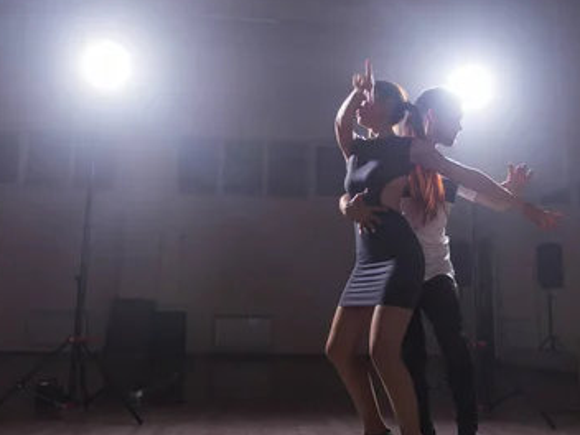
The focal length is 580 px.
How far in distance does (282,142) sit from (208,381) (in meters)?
4.87

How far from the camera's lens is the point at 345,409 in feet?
12.1

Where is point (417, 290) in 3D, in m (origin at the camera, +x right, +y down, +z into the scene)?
(0.41, 0.23, 1.82)

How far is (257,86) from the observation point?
363 inches

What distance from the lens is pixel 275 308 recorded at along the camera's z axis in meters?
9.20

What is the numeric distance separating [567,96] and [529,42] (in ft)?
2.49

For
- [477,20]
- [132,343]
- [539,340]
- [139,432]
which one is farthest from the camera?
[539,340]

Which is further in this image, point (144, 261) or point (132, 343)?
point (144, 261)

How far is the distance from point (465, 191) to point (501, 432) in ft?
4.62

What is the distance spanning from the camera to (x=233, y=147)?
31.4ft

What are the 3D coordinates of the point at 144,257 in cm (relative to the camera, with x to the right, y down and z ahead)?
(-217, 60, 915)

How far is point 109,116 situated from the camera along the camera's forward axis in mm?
9308

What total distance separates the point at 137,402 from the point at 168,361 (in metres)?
2.57

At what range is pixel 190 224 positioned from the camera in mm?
9321

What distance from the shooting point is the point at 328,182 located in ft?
31.2

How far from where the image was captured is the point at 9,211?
360 inches

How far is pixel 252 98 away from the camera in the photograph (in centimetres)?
940

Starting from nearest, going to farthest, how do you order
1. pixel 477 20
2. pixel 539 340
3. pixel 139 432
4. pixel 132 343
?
pixel 139 432
pixel 477 20
pixel 132 343
pixel 539 340

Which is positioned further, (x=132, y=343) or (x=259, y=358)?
(x=259, y=358)

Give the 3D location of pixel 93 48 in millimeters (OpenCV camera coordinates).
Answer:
(-1252, -1092, 3900)

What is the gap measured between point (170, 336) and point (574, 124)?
5.07 metres

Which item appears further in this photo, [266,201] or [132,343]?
[266,201]

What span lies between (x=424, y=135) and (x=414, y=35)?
5156 millimetres
